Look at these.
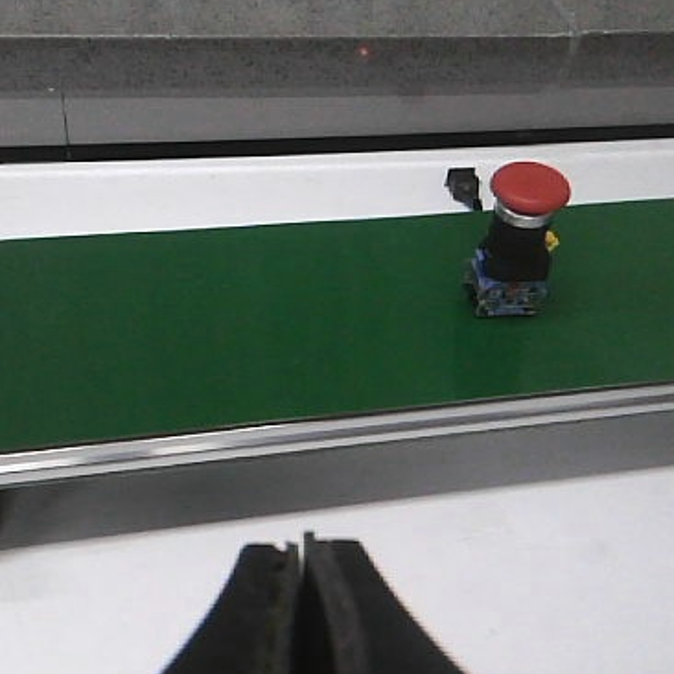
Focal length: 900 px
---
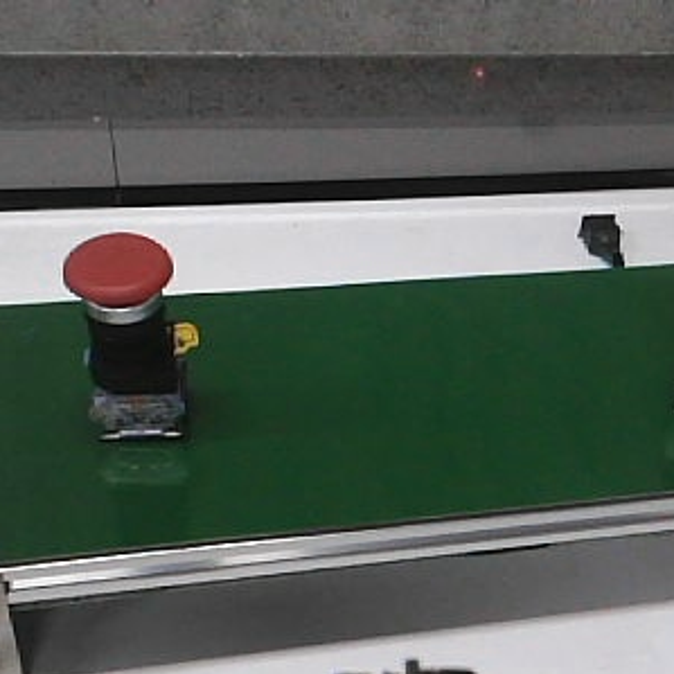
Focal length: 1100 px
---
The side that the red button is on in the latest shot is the left.
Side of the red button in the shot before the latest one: right.
